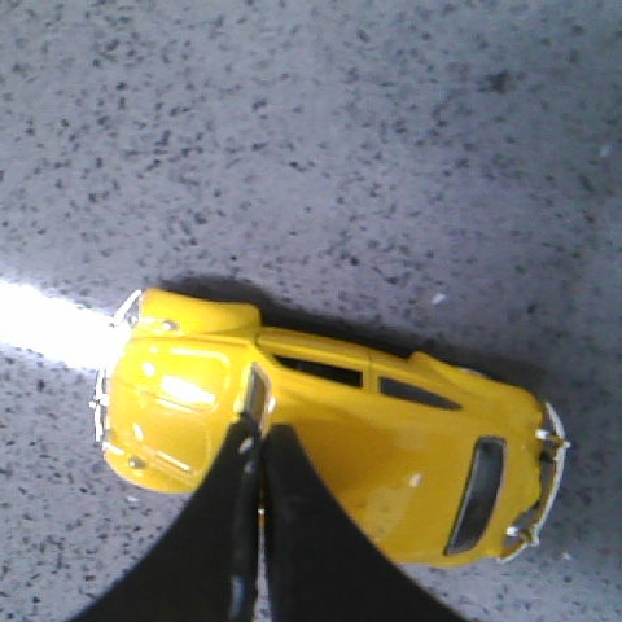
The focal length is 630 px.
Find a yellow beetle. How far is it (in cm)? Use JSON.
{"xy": [441, 456], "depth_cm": 13.3}
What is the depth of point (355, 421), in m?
0.129
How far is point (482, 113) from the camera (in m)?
0.160
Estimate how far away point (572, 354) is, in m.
0.164
